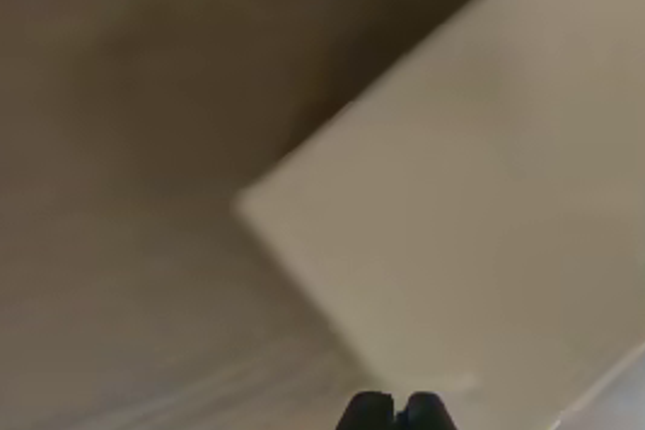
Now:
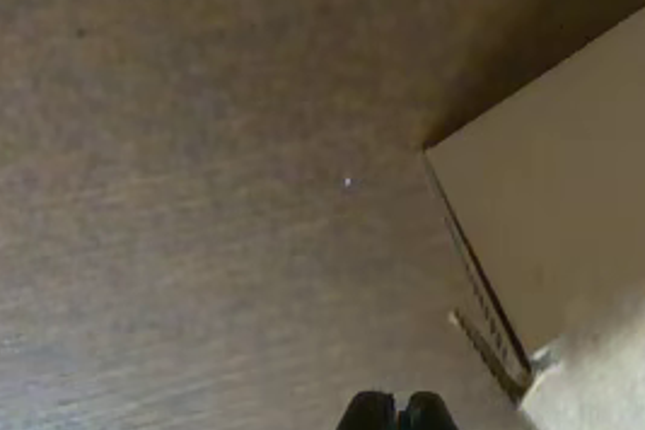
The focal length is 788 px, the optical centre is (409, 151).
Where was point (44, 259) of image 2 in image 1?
[105, 261]
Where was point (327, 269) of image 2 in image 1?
[236, 251]
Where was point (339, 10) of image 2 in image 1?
[229, 134]
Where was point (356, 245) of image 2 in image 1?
[248, 238]
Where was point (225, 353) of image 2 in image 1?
[192, 299]
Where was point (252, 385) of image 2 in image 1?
[206, 313]
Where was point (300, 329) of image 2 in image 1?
[227, 283]
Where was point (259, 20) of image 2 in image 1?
[195, 142]
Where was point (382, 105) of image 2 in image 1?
[253, 172]
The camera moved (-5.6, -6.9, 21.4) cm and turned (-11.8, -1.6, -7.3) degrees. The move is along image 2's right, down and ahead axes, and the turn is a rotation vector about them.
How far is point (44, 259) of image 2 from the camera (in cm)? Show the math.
Same point in image 1: (105, 261)
Lens distortion: small
With the camera's turn undone = (105, 261) rotated by (11.8, 1.6, 7.3) degrees = (130, 60)
Disparity in y = 60 - 259 = -199 px
Pixels from centre = 60 - 151 = -91 px
Depth = (focal length * move down - pixels from centre * move ahead) / disparity = (788 * (-6.9) - (-91) * 21.4) / (-199) = (-5437.2 - (-1947.4)) / (-199) = -3489.8 / (-199) = 17.5 cm
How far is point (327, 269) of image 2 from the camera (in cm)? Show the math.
Same point in image 1: (236, 251)
Lens distortion: small
With the camera's turn undone = (236, 251) rotated by (11.8, 1.6, 7.3) degrees = (258, 67)
Disparity in y = 67 - 269 = -202 px
Pixels from centre = 67 - 151 = -84 px
Depth = (focal length * move down - pixels from centre * move ahead) / disparity = (788 * (-6.9) - (-84) * 21.4) / (-202) = (-5437.2 - (-1797.6)) / (-202) = -3639.6 / (-202) = 18.0 cm
